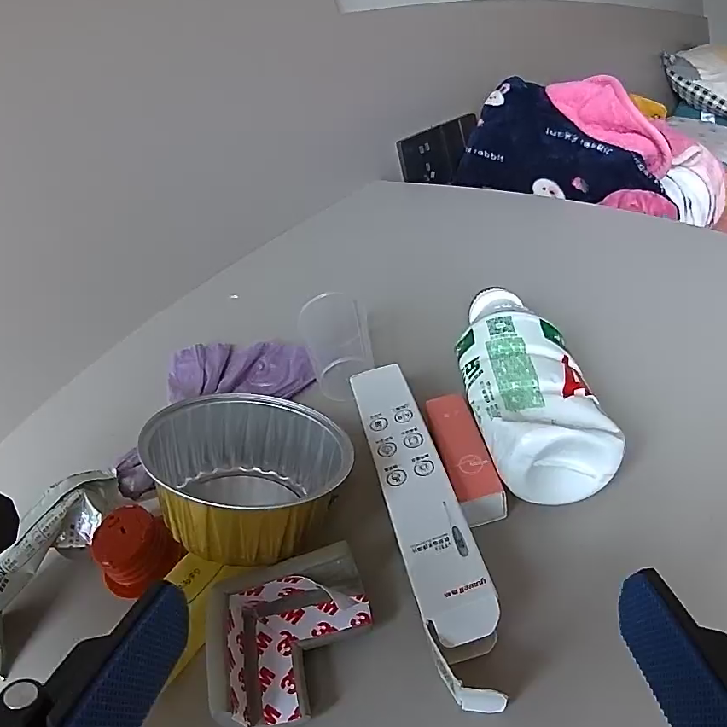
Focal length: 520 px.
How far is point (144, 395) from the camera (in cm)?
34.2
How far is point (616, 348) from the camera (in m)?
0.28
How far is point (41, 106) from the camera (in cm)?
27.1
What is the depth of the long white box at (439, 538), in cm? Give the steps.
Real size ≈ 2.7 cm
Endpoints: (400, 552), (470, 529)
Apparent size = √((470 − 400)² + (552 − 529)²) = 74 px
Depth = focal length × real size ÷ apparent size = 520 × 2.7 ÷ 74 = 19.0 cm
